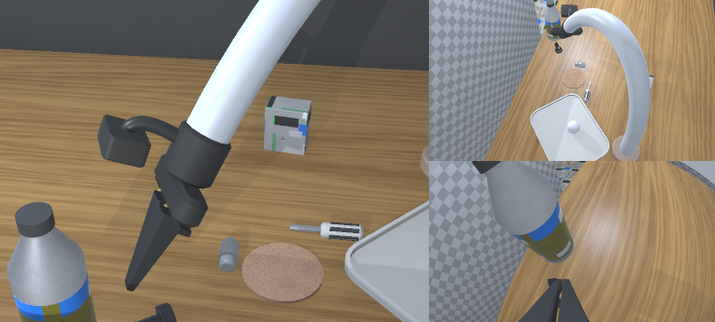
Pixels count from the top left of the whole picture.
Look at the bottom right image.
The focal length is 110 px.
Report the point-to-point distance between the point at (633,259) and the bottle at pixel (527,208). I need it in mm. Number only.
178
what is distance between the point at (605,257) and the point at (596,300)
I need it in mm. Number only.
74
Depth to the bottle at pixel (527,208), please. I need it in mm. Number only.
77
